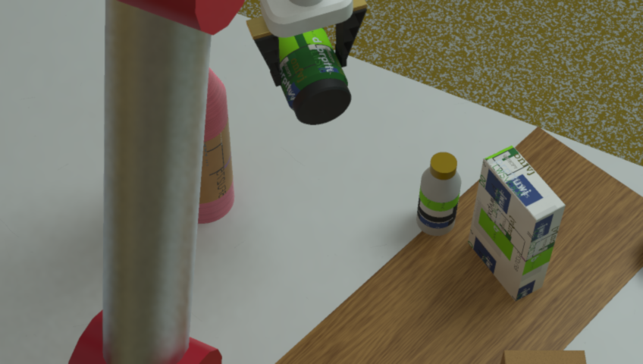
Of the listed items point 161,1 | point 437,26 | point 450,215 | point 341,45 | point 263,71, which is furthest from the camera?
point 437,26

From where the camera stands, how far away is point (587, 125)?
2.762 meters

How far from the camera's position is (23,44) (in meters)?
1.618

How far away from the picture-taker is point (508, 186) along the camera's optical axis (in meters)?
1.281

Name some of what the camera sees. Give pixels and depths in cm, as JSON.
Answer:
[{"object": "jar", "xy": [312, 77], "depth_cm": 125.5}]

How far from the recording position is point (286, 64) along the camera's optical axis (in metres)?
1.275

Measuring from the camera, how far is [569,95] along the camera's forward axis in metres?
2.816

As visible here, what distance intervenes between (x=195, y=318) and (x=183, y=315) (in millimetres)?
290

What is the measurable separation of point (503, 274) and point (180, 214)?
0.508 meters

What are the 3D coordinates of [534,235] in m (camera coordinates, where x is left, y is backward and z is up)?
(-0.223, -1.281, -0.056)

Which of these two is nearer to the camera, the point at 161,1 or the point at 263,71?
the point at 161,1

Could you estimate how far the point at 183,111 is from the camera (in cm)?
92.5

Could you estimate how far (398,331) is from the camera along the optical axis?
1.358 m

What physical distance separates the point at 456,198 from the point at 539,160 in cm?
16.8

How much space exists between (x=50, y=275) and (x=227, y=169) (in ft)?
0.774

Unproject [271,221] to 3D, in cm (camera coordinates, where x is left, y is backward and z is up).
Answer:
(6.0, -144.8, -4.6)

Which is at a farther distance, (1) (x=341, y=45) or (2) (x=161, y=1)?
(1) (x=341, y=45)

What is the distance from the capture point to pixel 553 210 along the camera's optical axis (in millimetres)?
1263
